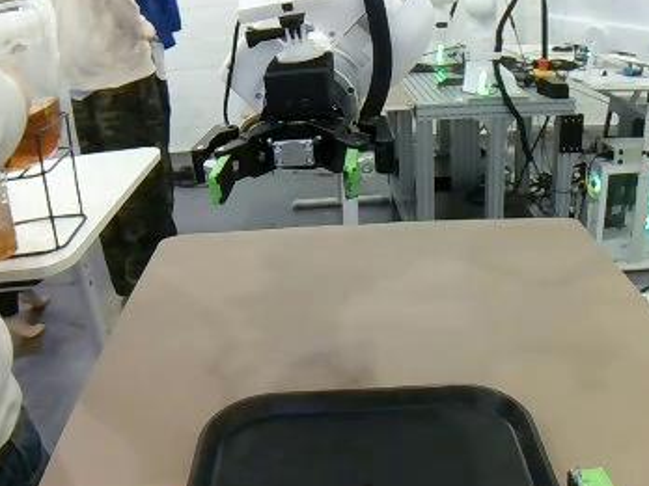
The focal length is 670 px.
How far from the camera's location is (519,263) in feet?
2.622

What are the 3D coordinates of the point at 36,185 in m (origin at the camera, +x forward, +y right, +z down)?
(1.165, -0.530, -0.114)

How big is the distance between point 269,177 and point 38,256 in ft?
10.199

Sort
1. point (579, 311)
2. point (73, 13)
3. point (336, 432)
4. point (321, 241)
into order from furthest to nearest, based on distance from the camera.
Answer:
point (73, 13) → point (321, 241) → point (579, 311) → point (336, 432)

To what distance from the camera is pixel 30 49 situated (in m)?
0.840

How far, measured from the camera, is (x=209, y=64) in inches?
162.87

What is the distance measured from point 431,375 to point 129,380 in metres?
0.284

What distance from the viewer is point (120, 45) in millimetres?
2127

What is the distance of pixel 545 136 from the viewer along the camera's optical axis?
9.023 feet

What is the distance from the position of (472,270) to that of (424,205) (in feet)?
5.554

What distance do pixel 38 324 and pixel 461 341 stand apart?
2094 millimetres

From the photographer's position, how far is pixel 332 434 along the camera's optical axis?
526mm

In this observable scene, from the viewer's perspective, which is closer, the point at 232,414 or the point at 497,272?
the point at 232,414

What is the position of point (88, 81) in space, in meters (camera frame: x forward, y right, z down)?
(2.132, -0.791, -0.550)

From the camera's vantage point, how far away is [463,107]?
2.309 m

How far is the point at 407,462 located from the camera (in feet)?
1.599

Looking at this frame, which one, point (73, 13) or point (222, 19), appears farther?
point (222, 19)

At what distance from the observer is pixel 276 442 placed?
0.521m

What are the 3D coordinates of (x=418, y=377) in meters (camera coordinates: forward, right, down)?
(0.594, 0.084, 0.121)

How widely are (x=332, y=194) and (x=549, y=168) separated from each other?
1.261m

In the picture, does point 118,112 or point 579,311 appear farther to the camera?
point 118,112

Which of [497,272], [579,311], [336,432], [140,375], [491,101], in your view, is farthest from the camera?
[491,101]

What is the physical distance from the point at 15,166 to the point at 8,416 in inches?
15.99
